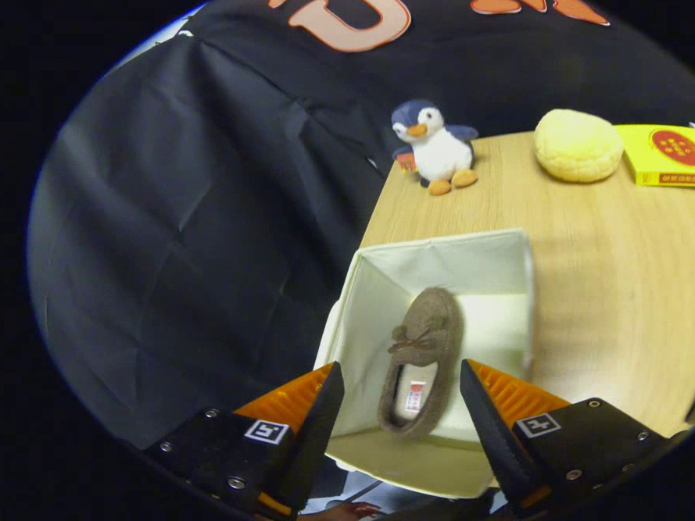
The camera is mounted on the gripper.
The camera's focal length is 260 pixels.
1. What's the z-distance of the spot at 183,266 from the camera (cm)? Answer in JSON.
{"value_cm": 62.4}
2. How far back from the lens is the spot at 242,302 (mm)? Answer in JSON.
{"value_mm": 733}
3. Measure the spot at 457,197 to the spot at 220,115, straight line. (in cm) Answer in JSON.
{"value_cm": 81.7}
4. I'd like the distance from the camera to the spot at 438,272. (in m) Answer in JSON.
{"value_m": 0.283}
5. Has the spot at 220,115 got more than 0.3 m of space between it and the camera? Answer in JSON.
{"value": true}
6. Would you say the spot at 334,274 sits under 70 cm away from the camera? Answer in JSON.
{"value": false}
